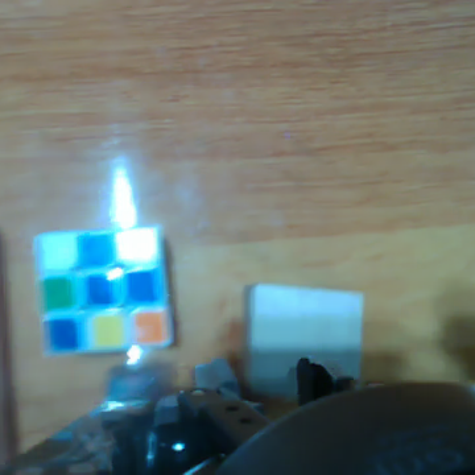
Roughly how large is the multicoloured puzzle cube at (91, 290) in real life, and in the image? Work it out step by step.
True size ≈ 5.7 cm
Edges: (41, 296), (167, 283)
Apparent size = sqrt((167 - 41)^2 + (296 - 283)^2) = 127 px
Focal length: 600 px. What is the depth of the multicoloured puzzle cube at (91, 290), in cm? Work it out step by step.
Distance from the camera = focal length * true size / apparent size = 600 * 5.7 / 127 = 26.9 cm
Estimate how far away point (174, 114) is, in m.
0.327
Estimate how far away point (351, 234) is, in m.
0.322
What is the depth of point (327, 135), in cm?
32.4
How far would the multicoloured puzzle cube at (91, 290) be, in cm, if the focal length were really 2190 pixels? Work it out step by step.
Distance from the camera = focal length * true size / apparent size = 2190 * 5.7 / 127 = 98.3 cm
